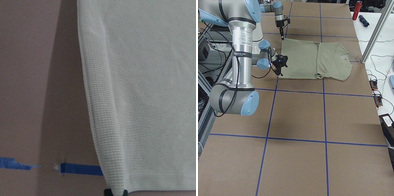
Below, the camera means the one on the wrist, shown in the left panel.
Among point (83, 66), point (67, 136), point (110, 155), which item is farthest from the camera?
point (67, 136)

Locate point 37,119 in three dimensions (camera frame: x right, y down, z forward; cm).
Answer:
(-6.1, 2.1, 19.1)

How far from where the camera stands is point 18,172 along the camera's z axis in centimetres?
18.2

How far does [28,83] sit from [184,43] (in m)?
0.21

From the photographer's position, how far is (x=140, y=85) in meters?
0.23

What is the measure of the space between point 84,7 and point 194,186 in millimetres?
262

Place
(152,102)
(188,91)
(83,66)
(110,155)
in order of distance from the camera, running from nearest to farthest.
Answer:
1. (110,155)
2. (83,66)
3. (152,102)
4. (188,91)

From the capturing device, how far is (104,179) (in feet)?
0.69

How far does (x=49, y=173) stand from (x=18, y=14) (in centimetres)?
16.1

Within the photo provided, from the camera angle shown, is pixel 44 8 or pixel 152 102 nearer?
pixel 44 8

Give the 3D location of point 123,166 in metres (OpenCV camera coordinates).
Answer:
(0.020, 0.054, 0.150)

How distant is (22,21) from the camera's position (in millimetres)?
192

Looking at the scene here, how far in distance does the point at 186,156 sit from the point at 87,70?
179 mm

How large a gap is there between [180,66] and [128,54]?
82mm

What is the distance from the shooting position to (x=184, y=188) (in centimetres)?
24.2

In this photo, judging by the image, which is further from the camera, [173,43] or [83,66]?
[173,43]

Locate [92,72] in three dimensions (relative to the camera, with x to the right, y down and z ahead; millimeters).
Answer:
(-5, -24, 173)

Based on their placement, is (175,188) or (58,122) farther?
(175,188)

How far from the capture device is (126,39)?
0.750 feet

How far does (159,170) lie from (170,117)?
6.7 cm

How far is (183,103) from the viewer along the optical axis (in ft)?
0.83

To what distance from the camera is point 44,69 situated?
19.6 centimetres

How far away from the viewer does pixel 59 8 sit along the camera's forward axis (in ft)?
0.67
